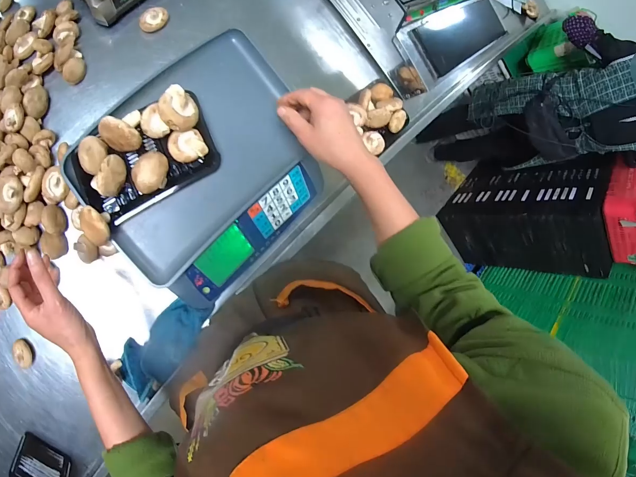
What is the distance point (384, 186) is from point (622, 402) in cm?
33.1

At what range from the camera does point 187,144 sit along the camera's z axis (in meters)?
0.39

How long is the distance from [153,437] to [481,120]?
1353mm

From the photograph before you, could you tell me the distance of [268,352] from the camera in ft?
0.77

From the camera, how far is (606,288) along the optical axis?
102.7 cm

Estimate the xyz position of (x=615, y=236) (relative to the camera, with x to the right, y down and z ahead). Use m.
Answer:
(1.207, -0.020, 0.928)

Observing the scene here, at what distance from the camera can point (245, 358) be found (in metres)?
0.24

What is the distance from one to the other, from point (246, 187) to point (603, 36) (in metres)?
1.13

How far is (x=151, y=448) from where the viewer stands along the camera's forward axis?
28.5 centimetres

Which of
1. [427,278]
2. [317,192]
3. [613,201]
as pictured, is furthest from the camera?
[613,201]

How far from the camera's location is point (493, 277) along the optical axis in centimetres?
159.3

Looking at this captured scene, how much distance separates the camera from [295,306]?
393mm

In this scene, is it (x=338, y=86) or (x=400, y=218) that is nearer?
(x=400, y=218)

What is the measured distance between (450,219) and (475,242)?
0.19 m

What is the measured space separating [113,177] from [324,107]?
0.28m

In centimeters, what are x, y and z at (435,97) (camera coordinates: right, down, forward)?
(27.5, -34.8, 70.7)

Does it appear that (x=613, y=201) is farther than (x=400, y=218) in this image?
Yes

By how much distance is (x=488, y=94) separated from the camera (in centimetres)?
109.3

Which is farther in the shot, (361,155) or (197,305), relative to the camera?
(197,305)

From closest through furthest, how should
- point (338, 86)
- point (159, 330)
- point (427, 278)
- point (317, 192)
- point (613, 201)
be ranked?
point (427, 278), point (159, 330), point (317, 192), point (338, 86), point (613, 201)

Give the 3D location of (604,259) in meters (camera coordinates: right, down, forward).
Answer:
(1.250, 0.087, 1.028)

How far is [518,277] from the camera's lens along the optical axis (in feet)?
4.82

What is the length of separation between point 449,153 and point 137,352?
5.643 ft
